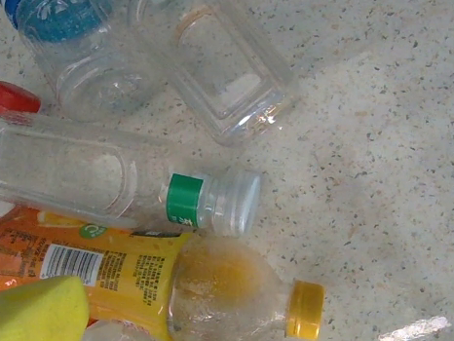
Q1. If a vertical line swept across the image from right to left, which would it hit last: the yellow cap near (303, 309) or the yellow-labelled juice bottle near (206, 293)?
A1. the yellow-labelled juice bottle

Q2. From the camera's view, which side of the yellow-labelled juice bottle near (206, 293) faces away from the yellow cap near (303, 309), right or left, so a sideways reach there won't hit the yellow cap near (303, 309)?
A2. left

